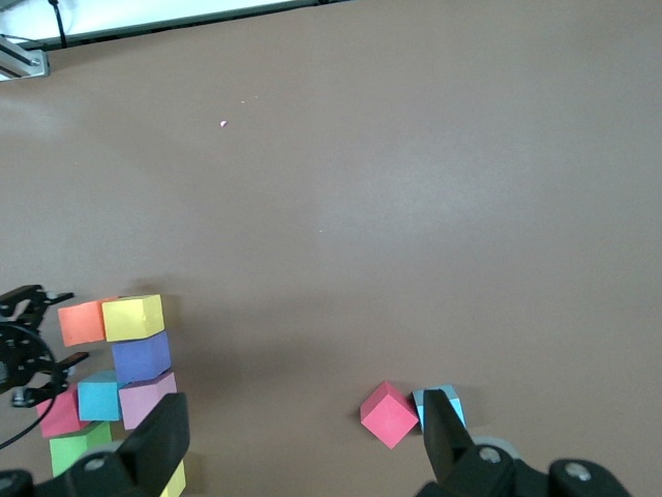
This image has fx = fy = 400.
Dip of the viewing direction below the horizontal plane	86 deg
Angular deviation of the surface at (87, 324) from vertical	87 deg
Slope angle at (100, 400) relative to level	2 deg
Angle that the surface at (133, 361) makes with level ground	1 deg
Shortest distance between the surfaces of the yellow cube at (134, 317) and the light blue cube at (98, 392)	6 cm
